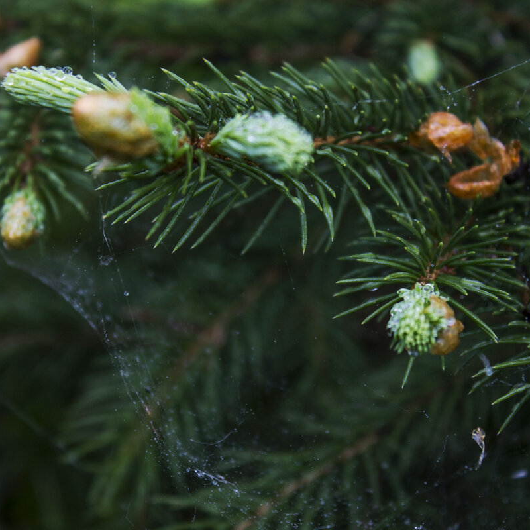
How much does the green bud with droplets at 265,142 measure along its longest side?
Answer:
Approximately 1.7 centimetres.
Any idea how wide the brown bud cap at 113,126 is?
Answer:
Approximately 1.4 centimetres.
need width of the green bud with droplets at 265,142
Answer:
Approximately 0.9 centimetres.
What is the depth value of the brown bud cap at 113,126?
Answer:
Approximately 9.8 centimetres.
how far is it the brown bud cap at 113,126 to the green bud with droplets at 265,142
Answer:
Approximately 2.7 centimetres.
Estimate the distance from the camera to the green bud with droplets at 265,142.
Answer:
Approximately 11.2 centimetres.
